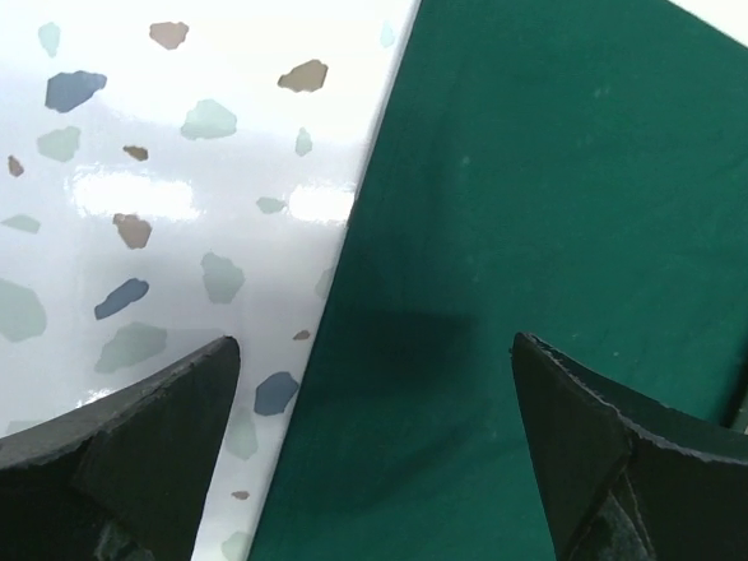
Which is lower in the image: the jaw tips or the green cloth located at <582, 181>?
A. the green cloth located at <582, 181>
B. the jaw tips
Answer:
B.
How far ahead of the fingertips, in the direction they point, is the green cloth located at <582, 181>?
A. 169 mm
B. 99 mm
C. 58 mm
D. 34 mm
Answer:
C.
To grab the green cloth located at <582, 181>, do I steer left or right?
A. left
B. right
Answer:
B.
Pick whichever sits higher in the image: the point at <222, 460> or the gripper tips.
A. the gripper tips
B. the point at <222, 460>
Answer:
A.
